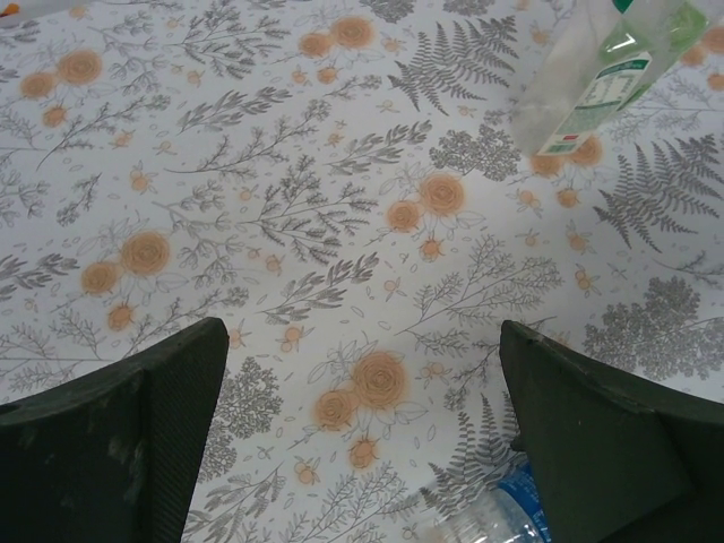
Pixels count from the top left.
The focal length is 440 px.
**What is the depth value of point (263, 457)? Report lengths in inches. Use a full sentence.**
The estimated depth of point (263, 457) from the camera is 13.1 in.

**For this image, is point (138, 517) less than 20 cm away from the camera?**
Yep.

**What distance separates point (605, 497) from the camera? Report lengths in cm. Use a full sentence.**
Point (605, 497) has a depth from the camera of 8.7 cm.

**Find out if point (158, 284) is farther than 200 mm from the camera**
Yep.

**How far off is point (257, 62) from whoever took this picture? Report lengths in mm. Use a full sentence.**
The z-distance from the camera to point (257, 62) is 428 mm.

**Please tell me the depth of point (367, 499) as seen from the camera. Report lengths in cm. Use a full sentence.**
Relative to the camera, point (367, 499) sits at a depth of 32.9 cm.

